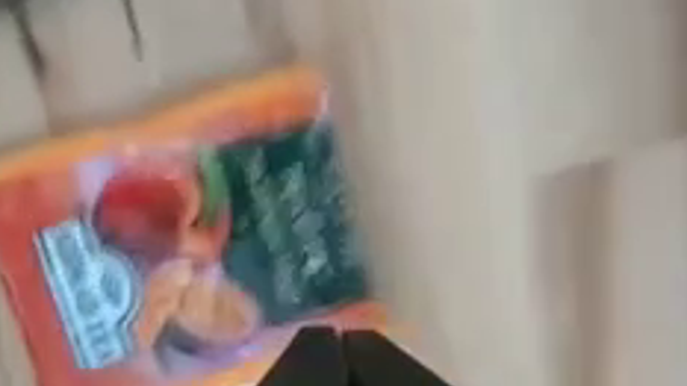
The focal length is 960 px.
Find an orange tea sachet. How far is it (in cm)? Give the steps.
Location: (163, 222)
Edge pixels: (16, 309), (342, 197)
Apparent size = √((342 − 16)² + (309 − 197)²) = 345 px
True size ≈ 7.2 cm
Distance = focal length × true size / apparent size = 960 × 7.2 / 345 = 20.0 cm
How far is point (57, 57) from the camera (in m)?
0.187
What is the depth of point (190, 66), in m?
0.192
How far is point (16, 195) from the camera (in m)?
0.192
